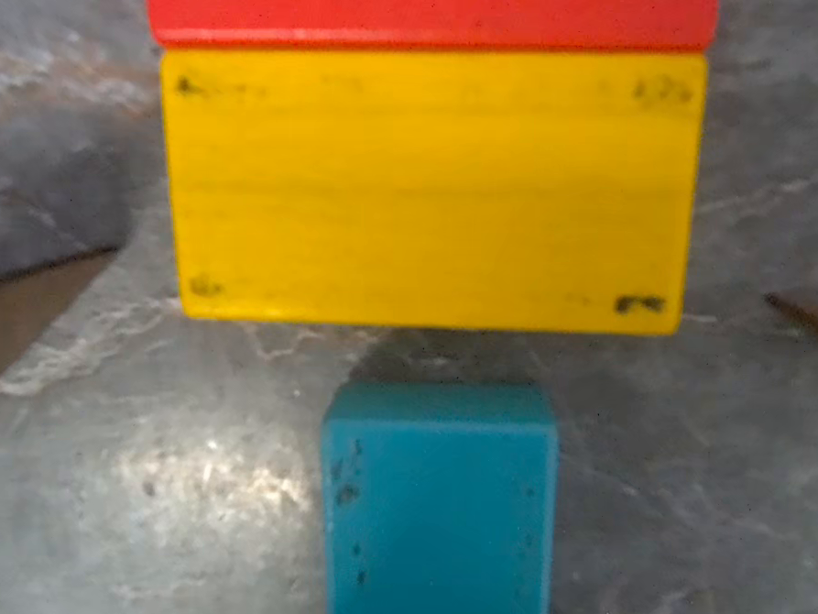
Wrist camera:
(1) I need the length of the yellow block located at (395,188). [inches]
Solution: ~2.3 in
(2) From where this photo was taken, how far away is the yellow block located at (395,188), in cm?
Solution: ~6.9 cm
